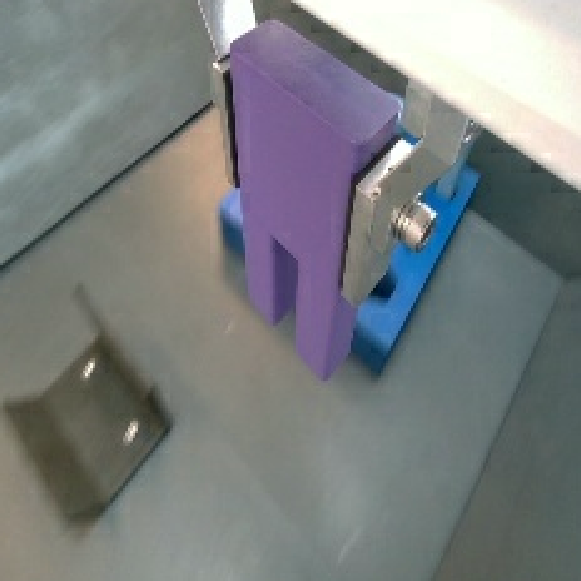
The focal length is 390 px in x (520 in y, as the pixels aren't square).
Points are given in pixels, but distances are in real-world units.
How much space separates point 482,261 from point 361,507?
280 mm

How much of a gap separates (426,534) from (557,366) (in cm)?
18.9

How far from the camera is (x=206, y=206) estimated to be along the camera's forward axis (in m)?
0.522

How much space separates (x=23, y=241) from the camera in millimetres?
479

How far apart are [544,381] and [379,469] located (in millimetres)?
184

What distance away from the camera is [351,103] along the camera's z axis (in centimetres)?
10.9

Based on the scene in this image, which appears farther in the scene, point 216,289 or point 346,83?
point 216,289

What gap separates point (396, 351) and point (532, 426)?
0.137 m

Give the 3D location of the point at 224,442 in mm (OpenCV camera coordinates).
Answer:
(-67, 114, 389)

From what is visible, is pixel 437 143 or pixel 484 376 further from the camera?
pixel 484 376

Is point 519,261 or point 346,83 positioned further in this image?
point 519,261

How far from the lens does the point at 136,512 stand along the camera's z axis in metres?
0.360

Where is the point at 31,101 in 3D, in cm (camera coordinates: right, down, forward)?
(-32.7, -17.9, 48.3)

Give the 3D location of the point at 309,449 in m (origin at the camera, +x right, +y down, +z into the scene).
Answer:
(0.019, 0.119, 0.389)

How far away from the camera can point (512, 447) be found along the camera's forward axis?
374 mm

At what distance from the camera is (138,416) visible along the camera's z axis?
0.390m

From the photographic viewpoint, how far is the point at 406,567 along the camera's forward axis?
0.347 meters

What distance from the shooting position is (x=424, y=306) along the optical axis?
463mm

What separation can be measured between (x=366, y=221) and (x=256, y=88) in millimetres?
47

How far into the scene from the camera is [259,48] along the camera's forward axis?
0.399 ft

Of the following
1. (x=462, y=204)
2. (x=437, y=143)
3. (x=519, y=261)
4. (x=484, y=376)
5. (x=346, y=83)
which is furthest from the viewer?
(x=519, y=261)

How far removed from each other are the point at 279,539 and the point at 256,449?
0.066 metres

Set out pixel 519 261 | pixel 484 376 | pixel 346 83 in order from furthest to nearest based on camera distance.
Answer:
pixel 519 261, pixel 484 376, pixel 346 83
